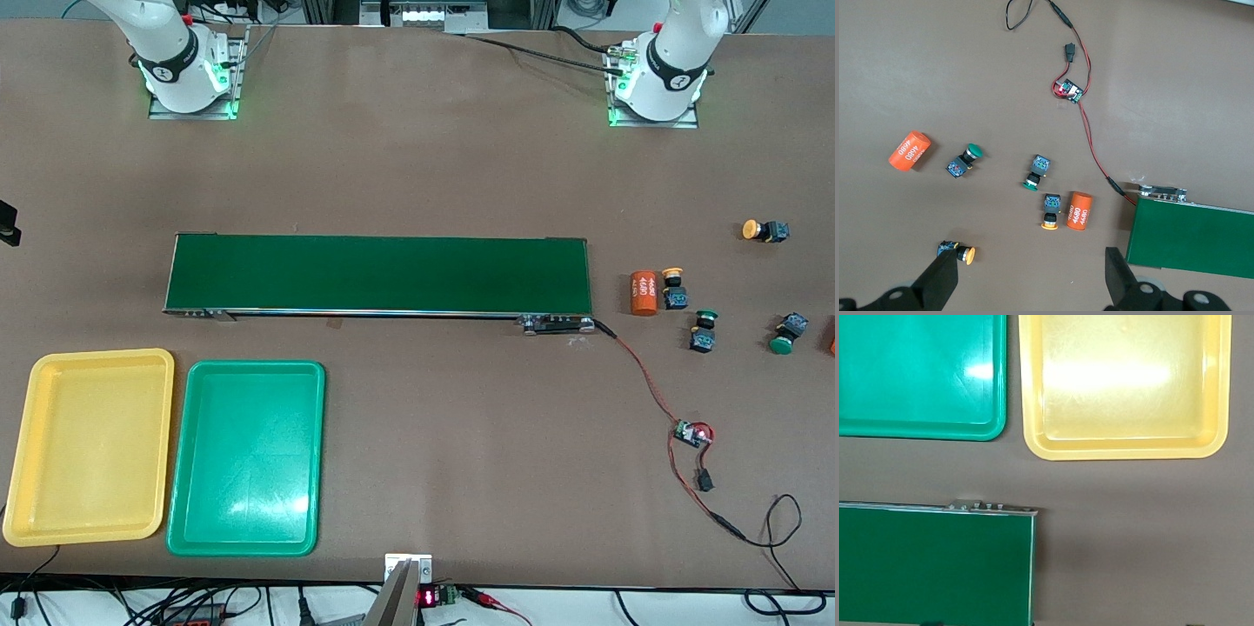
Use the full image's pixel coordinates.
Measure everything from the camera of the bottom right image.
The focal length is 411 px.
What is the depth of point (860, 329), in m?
0.530
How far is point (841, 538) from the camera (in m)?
0.500
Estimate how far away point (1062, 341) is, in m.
0.536
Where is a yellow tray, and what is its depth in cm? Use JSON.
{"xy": [1123, 342], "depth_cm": 53.8}
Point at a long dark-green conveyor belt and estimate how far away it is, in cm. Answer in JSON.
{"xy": [892, 564], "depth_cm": 50.7}
